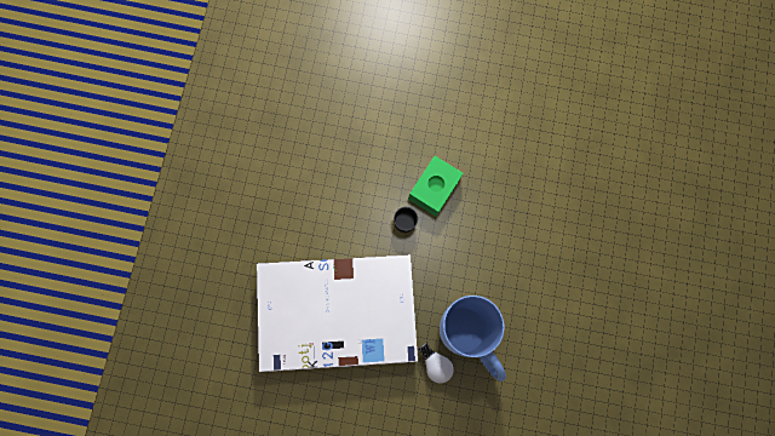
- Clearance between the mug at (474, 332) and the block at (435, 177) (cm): 12.5 cm
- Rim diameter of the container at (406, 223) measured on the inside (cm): 3.1 cm
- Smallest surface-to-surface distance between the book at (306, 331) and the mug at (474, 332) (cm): 3.1 cm
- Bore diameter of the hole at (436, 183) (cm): 2.3 cm
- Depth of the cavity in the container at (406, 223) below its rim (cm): 2.5 cm
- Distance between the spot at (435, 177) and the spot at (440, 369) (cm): 26.0 cm
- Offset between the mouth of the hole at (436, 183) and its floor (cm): 1.1 cm
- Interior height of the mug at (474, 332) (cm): 9.1 cm
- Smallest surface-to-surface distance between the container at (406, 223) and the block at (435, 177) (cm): 1.5 cm
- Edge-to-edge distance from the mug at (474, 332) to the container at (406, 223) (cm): 11.5 cm
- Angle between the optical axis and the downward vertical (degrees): 13 degrees
